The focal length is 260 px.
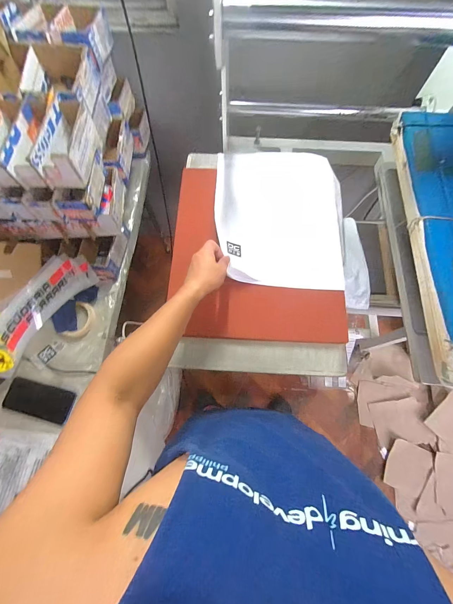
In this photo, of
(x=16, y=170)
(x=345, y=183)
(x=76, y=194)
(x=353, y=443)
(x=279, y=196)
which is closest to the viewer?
(x=16, y=170)

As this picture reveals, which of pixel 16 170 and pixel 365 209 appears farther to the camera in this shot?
pixel 365 209

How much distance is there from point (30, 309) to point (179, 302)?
513mm

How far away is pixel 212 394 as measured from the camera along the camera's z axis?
4.727 feet

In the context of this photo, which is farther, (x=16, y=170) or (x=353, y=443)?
(x=353, y=443)

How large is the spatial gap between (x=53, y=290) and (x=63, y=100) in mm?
450

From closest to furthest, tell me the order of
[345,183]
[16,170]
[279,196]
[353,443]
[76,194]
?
[16,170] < [76,194] < [279,196] < [345,183] < [353,443]

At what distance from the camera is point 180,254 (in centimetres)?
62.7

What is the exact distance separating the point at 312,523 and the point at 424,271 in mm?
507

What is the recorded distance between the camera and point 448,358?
445 millimetres

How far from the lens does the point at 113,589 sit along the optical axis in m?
0.16

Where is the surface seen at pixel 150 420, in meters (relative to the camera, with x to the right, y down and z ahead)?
(-0.280, 0.438, 0.956)

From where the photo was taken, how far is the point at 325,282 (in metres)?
0.62

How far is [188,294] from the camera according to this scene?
18.09 inches

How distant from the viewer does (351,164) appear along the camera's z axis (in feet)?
3.74

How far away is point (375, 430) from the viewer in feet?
4.49

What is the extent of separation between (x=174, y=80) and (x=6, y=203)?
638 millimetres

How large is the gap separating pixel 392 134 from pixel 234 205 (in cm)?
43.3

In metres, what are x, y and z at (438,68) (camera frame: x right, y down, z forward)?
(0.572, -0.629, 0.696)

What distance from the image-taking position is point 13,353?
67.6cm

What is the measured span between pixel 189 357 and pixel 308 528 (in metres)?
0.40

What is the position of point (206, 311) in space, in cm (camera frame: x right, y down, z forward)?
(-4.5, 2.2, 59.6)

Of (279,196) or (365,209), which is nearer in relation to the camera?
(279,196)
